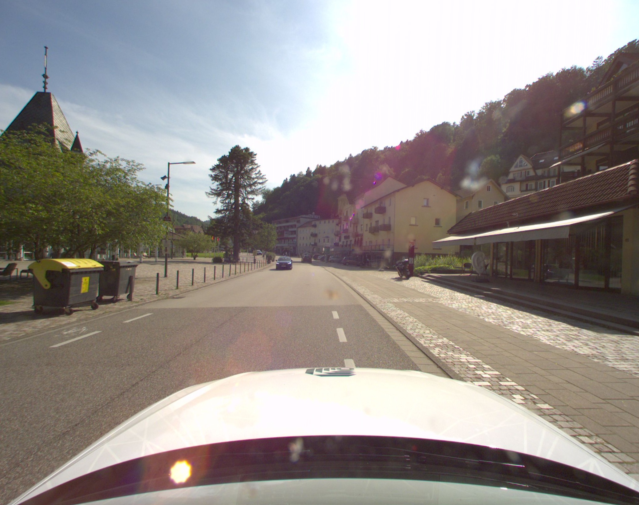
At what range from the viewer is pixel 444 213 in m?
49.8

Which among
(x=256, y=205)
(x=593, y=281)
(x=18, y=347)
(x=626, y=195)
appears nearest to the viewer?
(x=18, y=347)

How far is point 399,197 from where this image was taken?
159 ft

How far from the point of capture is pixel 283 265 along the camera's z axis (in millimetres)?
33597

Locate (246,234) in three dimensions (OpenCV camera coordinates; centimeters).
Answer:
(-1022, -246, 4253)

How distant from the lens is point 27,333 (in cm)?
629

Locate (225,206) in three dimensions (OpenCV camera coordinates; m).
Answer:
(-13.80, -6.65, 44.27)

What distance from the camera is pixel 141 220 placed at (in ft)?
45.5

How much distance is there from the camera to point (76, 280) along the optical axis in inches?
319

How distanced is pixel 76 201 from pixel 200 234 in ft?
137

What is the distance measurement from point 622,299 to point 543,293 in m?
2.05

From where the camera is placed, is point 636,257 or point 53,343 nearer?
point 53,343

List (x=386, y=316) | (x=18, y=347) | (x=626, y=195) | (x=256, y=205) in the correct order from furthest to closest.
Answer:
(x=256, y=205) → (x=626, y=195) → (x=386, y=316) → (x=18, y=347)

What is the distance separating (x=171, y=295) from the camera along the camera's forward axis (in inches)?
490

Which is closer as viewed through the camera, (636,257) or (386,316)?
(386,316)

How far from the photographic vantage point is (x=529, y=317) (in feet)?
25.1

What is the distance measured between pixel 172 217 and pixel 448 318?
670 inches

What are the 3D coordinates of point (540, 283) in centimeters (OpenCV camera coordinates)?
(1038, 146, 1375)

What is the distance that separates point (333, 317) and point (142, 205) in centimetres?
1035

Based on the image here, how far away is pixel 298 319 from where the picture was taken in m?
7.26

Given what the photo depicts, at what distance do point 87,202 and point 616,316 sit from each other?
605 inches

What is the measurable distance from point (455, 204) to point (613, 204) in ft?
141

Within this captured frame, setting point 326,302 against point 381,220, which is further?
point 381,220
